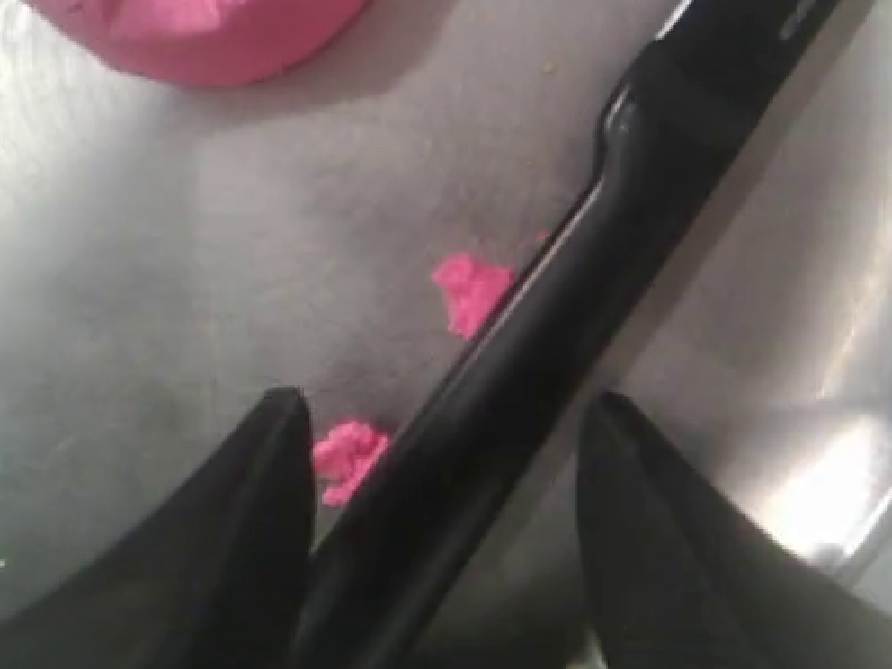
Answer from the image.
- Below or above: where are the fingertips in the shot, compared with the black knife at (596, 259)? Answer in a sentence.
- In the shot, the fingertips are below the black knife at (596, 259).
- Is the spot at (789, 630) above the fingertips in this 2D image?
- No.
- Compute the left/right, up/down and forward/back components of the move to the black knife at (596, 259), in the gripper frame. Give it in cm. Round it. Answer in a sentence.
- Move the gripper 2 cm to the right, 3 cm up and 2 cm forward.
